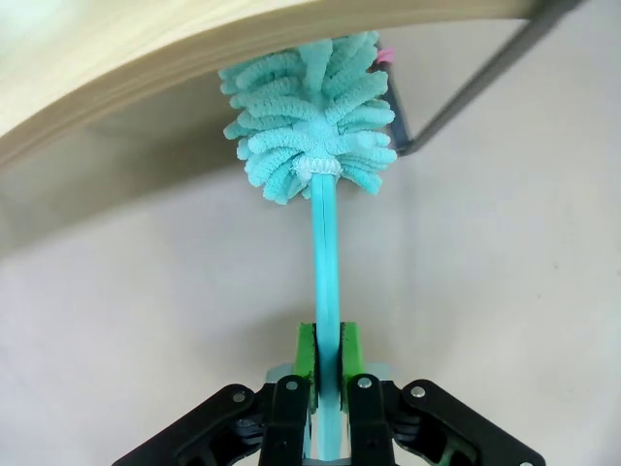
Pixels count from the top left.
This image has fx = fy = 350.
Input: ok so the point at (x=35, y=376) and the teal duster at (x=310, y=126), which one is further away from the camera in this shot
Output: the point at (x=35, y=376)
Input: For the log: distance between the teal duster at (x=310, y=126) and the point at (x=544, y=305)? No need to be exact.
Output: 184 mm
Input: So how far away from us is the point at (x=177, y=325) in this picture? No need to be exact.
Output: 221 mm
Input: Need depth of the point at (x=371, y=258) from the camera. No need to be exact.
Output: 203 mm
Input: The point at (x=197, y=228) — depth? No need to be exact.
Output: 218 mm
